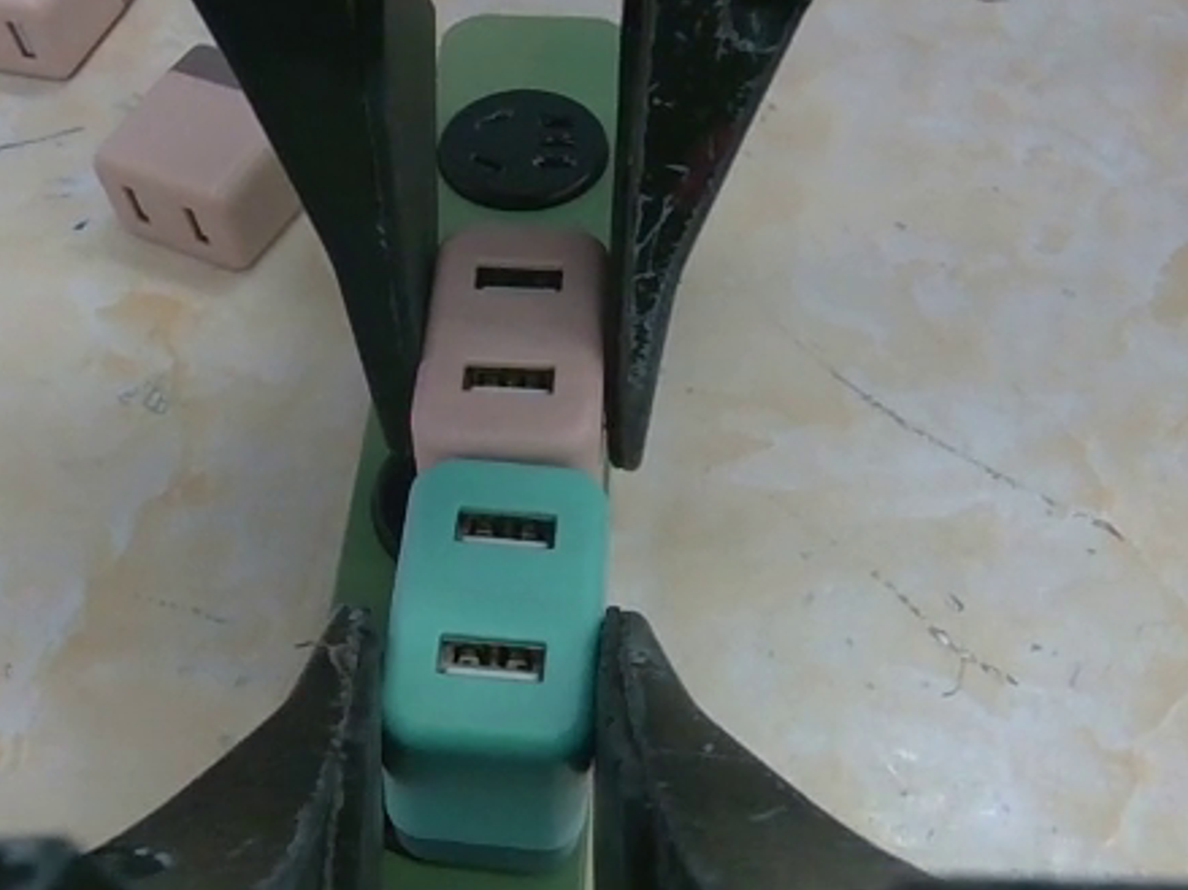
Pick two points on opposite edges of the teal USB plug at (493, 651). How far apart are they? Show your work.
True size ≈ 5.4 cm
Opposite edges: (475, 863), (509, 464)
Size in the image = √((509 − 475)² + (863 − 464)²) = 400 px
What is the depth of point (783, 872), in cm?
7.1
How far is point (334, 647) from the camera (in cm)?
13.0
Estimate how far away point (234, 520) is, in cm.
24.2
